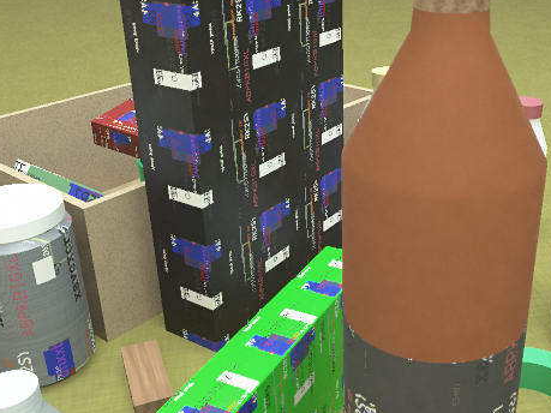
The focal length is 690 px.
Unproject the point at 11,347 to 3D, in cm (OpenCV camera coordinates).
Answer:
(-18.3, 9.9, 51.1)

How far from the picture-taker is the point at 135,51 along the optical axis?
0.484m

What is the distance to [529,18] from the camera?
68.58 inches

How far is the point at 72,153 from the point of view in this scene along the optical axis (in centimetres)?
80.3

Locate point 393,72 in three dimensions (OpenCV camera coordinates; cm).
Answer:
(4.7, -5.4, 27.4)

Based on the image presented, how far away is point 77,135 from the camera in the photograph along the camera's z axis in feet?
2.626

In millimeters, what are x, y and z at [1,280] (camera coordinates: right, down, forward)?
(-181, 49, 487)

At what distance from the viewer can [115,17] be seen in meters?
1.880

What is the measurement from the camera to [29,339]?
0.509 m

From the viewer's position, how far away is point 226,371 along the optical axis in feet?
1.259

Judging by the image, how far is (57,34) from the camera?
66.92 inches

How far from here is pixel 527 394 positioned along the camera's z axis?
488 millimetres
